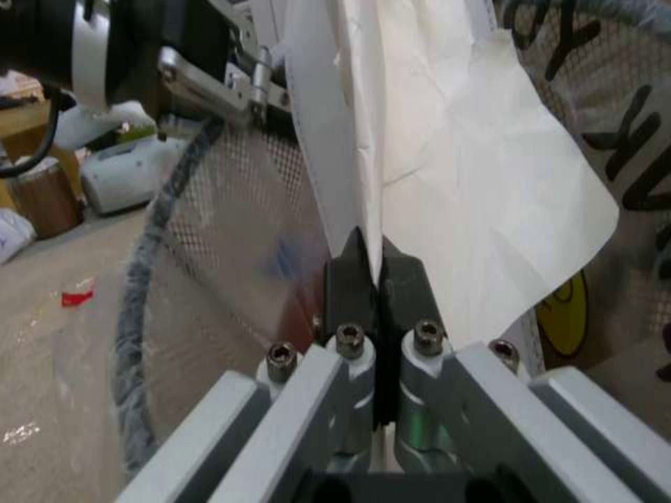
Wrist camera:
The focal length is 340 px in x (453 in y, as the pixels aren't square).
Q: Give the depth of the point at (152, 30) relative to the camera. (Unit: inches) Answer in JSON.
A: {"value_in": 6.2}
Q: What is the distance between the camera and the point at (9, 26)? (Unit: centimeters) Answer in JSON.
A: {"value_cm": 14.1}
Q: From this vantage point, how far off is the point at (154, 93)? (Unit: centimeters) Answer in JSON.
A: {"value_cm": 17.5}
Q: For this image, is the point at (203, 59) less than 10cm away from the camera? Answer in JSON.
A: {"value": false}
